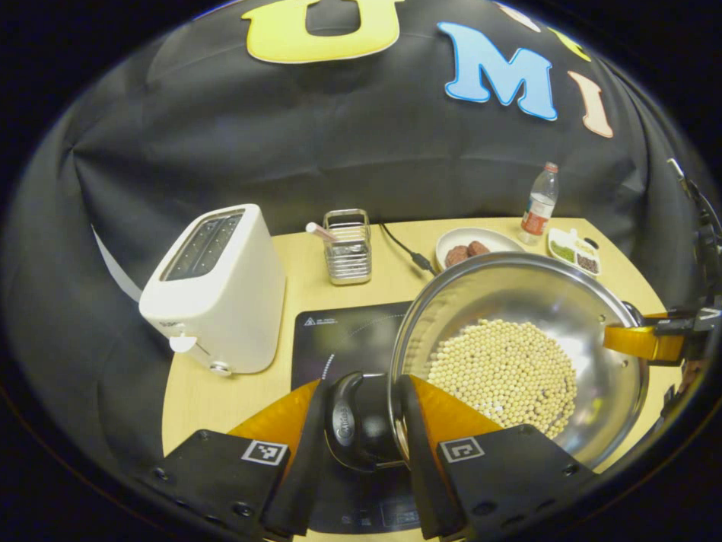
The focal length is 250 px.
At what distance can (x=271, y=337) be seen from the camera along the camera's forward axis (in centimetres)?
31.8

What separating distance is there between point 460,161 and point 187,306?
586mm

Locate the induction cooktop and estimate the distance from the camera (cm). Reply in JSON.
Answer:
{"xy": [345, 339], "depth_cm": 28.0}

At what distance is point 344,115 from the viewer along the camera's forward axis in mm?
377

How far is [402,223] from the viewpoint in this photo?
0.569 metres

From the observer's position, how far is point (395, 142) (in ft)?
1.424

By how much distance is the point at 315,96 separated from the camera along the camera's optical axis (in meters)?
0.336

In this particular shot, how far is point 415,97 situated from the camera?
361mm

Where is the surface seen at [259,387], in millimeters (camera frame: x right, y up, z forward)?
(-141, -184, 283)

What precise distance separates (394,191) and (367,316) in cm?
34.8

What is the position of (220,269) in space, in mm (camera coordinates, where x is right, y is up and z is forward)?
(-145, 1, 221)

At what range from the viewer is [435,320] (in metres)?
0.210

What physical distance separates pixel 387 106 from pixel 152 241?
67.2 centimetres

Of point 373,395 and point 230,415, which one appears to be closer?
point 373,395

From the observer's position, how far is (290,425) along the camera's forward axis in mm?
88

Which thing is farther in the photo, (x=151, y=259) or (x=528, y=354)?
(x=151, y=259)

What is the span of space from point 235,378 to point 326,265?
0.944 ft

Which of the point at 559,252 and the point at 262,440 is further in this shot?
the point at 559,252
